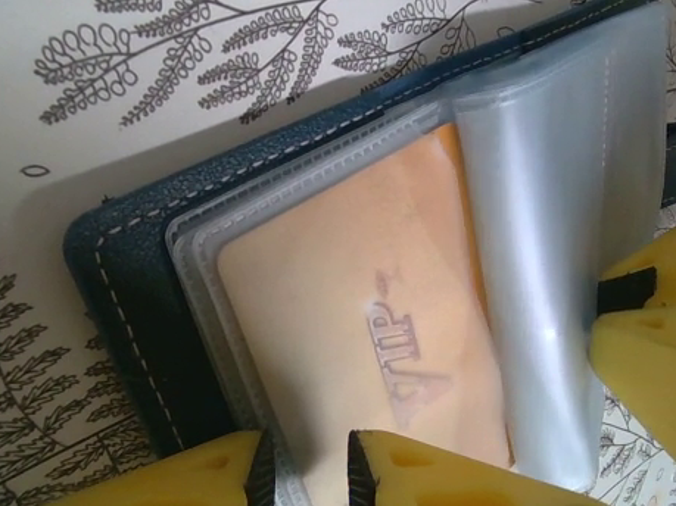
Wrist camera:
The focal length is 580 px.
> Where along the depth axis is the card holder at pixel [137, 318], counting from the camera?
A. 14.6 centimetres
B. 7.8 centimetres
B
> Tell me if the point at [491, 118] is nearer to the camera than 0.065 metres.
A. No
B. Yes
A
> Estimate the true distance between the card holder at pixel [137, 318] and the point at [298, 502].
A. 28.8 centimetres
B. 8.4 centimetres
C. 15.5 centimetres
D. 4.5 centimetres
D
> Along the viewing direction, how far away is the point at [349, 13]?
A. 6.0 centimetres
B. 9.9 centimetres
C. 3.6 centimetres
B
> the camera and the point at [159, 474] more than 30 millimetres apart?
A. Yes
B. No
A
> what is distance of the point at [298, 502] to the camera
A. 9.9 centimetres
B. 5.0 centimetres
A
